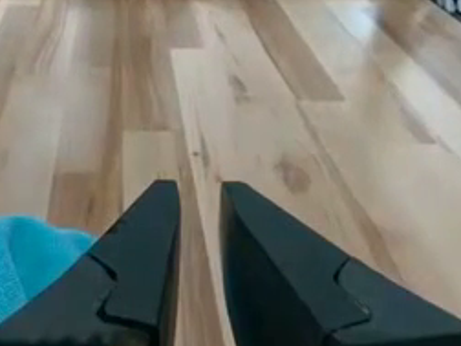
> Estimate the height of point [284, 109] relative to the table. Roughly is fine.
~0 centimetres
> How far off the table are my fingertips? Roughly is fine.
~15 centimetres
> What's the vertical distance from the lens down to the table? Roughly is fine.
~22 centimetres
